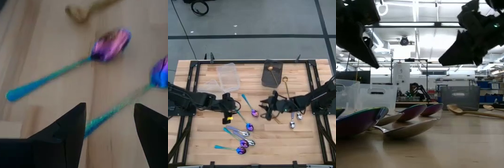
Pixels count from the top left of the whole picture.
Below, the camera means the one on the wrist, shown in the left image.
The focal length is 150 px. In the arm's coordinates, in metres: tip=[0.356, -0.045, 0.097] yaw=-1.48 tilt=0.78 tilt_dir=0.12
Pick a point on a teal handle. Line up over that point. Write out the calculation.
Teal handle: at (109, 112)
Spot straight below the gripper: (108, 131)
Error right in the image ≈ 0.000 m
Error up in the image ≈ 0.025 m
Image right, in the arm's axes = (cos(yaw), sin(yaw)) = (cos(-1.48), sin(-1.48)) = (0.091, -0.996)
Image up, in the arm's axes = (-sin(yaw), cos(yaw)) = (0.996, 0.091)
Move = error right × image right + error up × image up = 0.000 × (0.091, -0.996) + 0.025 × (0.996, 0.091) = (0.025, 0.002) m
Target = tip + move = (0.356, -0.045) + (0.025, 0.002) = (0.381, -0.043) m
Length of the move = √(0.025² + 0.002²) = 0.025 m
Lined up already (within 0.02 m)? 0.025 ≥ 0.02, so no
